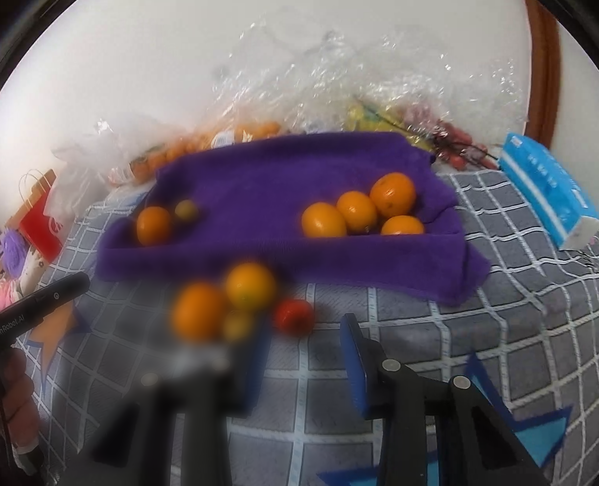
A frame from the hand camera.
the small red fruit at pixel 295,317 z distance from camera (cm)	13.5
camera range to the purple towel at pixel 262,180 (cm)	28.6
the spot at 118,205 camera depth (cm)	31.8
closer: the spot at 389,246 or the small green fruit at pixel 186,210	spot at 389,246
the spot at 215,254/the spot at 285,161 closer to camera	spot at 215,254
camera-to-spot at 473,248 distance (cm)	16.4
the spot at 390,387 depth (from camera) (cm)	6.1
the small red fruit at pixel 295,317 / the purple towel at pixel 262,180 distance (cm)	19.7
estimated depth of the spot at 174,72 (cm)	35.1
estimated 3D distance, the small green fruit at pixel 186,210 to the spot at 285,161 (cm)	14.5
